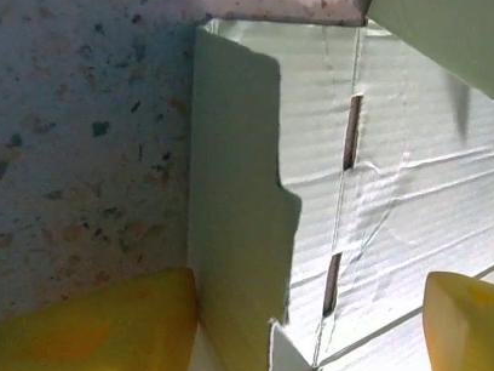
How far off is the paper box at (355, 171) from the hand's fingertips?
4.5 cm
